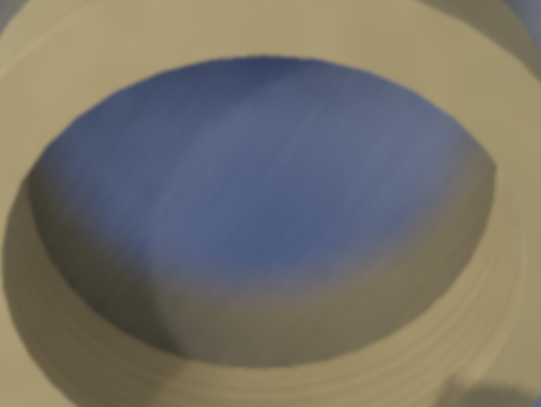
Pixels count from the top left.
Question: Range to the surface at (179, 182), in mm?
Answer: It's roughly 177 millimetres from the lens.

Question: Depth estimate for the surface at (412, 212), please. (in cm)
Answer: 18.1 centimetres, roughly.

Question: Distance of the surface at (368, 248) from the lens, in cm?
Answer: Its depth is about 18.5 centimetres.

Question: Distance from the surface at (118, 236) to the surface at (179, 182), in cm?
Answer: Straight line: 1.5 centimetres.

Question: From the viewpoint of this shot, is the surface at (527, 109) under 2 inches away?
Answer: Nope

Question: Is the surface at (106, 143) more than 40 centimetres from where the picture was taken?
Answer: Nope

